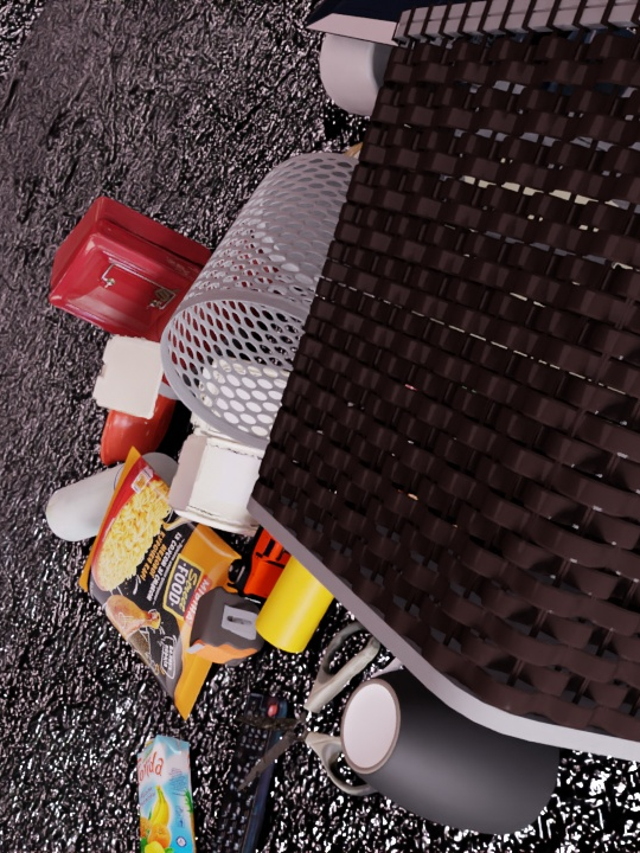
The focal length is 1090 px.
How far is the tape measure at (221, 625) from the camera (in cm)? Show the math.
Opposite edges: (188, 640), (264, 641)
Real size ≈ 6.2 cm
Apparent size = √((264 - 188)² + (641 - 640)²) = 76 px
Depth = focal length × real size / apparent size = 1090 × 6.2 / 76 = 88.9 cm
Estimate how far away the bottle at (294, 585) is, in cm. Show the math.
Opposite edges: (292, 537), (274, 648)
Real size ≈ 8.4 cm
Apparent size = √((292 - 274)² + (648 - 537)²) = 112 px
Depth = focal length × real size / apparent size = 1090 × 8.4 / 112 = 81.8 cm
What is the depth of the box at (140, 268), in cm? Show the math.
Opposite edges: (62, 241), (180, 300)
Real size ≈ 15.0 cm
Apparent size = √((180 - 62)² + (300 - 241)²) = 132 px
Depth = focal length × real size / apparent size = 1090 × 15.0 / 132 = 123.9 cm
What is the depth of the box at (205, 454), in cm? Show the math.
Opposite edges: (97, 378), (276, 417)
Real size ≈ 14.9 cm
Apparent size = √((276 - 97)² + (417 - 378)²) = 183 px
Depth = focal length × real size / apparent size = 1090 × 14.9 / 183 = 88.7 cm
